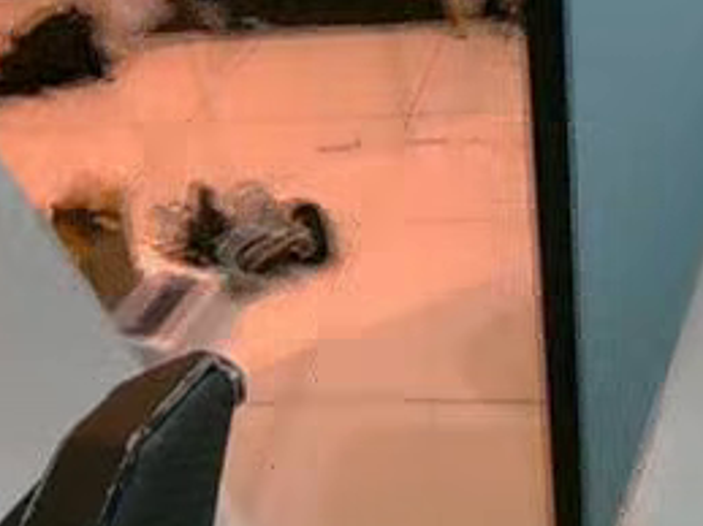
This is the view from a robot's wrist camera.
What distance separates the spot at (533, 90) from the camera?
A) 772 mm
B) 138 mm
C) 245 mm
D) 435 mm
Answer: A) 772 mm
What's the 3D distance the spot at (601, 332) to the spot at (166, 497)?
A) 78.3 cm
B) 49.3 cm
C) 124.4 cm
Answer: A) 78.3 cm
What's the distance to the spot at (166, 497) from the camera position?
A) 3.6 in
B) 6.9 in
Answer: A) 3.6 in
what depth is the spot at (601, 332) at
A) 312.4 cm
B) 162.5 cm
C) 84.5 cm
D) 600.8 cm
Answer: C) 84.5 cm
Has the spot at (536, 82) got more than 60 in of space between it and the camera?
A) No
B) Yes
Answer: A) No
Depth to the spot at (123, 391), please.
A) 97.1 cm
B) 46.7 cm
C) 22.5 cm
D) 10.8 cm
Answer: D) 10.8 cm
